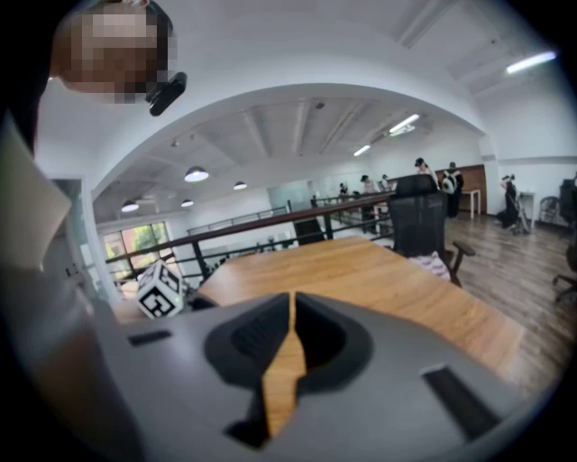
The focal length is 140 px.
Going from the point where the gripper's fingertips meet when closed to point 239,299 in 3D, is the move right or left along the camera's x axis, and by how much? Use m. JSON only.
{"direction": "left", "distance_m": 0.199}

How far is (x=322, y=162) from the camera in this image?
5961mm

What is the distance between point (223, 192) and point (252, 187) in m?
1.468

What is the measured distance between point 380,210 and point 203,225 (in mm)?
7106

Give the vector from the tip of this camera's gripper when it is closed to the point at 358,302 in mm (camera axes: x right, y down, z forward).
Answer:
(206, 173, 246)

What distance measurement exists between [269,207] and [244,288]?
589.9 centimetres

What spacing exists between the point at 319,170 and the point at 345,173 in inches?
49.29

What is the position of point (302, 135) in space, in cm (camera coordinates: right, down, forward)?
(38.7, -343.6, 452.2)

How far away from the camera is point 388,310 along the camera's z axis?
0.287 m

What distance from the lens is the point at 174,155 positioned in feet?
10.664

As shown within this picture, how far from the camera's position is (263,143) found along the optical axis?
4.607m

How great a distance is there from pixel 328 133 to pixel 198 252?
5578mm

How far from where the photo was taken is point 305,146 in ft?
18.002

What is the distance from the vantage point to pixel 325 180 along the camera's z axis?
6041 millimetres

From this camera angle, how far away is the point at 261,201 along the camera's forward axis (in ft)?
20.369

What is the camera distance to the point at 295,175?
6.075 m

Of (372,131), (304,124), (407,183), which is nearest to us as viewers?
(407,183)

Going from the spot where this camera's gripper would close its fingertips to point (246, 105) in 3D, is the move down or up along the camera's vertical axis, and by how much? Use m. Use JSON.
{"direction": "up", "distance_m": 1.254}

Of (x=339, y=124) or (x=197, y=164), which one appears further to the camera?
(x=197, y=164)

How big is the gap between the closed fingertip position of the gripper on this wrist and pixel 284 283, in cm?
46.8

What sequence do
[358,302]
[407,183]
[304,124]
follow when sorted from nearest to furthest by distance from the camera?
[358,302] → [407,183] → [304,124]

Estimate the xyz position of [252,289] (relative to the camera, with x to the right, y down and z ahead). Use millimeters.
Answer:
(-166, 262, 533)

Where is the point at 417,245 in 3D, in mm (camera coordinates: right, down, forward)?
(1006, 149, 851)

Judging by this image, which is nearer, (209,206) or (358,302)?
(358,302)

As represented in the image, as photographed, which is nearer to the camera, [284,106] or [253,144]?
[284,106]

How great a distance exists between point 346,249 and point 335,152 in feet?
21.837

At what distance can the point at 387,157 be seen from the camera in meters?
4.454
